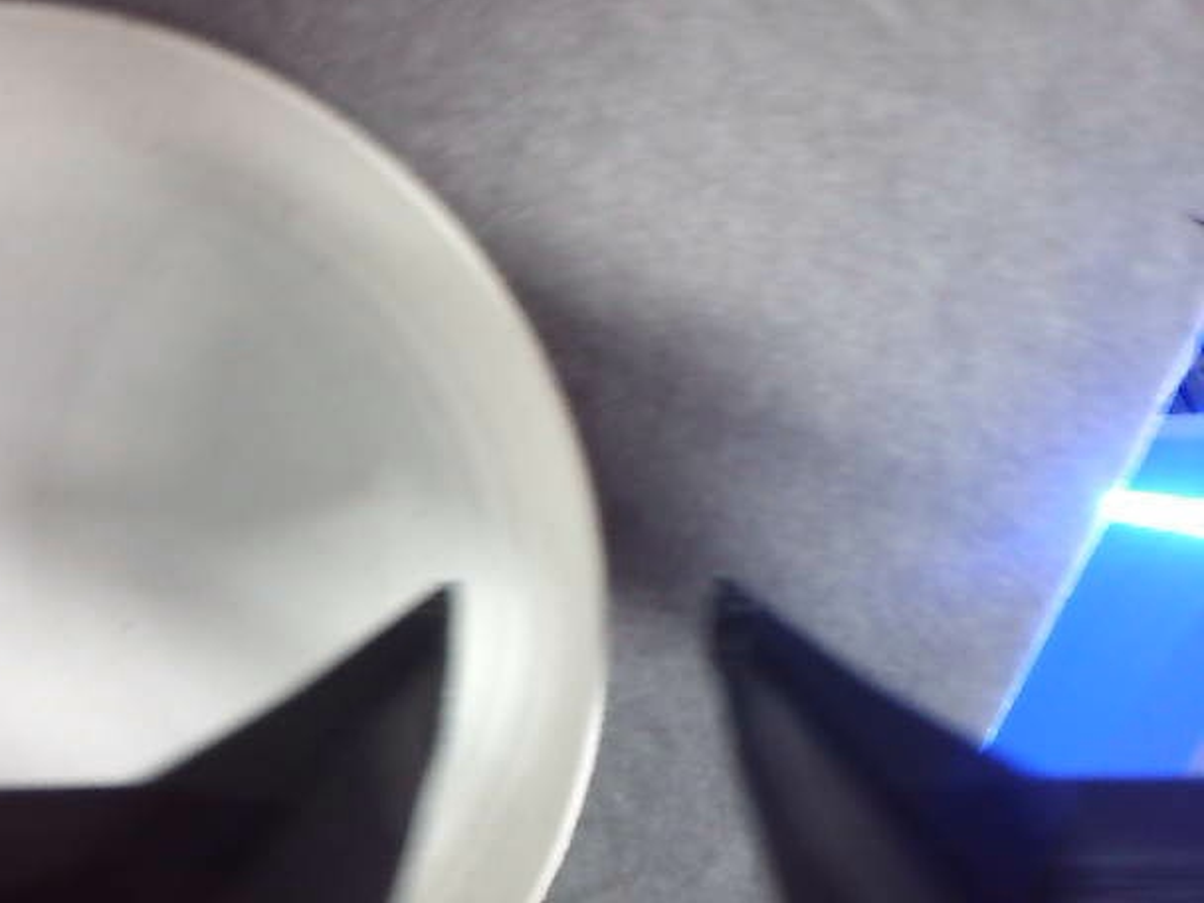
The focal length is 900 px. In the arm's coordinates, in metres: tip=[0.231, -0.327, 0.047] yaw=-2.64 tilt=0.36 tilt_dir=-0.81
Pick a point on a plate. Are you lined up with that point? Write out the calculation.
Plate: pixel (193, 408)
Going straight down, the gripper lands at: (599, 578)
Error right in the picture ≈ -0.075 m
Error up in the picture ≈ 0.031 m
Picture right, in the arm's axes = (cos(yaw), sin(yaw)) = (cos(-2.64), sin(-2.64)) = (-0.877, -0.481)
Picture up, in the arm's axes = (-sin(yaw), cos(yaw)) = (0.481, -0.877)
Move = error right · picture right + error up · picture up = -0.075 · (-0.877, -0.481) + 0.031 · (0.481, -0.877) = (0.081, 0.009) m
Target = tip + move = (0.231, -0.327) + (0.081, 0.009) = (0.312, -0.318) m
Distance to move = √(0.081² + 0.009²) = 0.081 m
Lined up (within 0.02 m)? 0.081 ≥ 0.02, so no
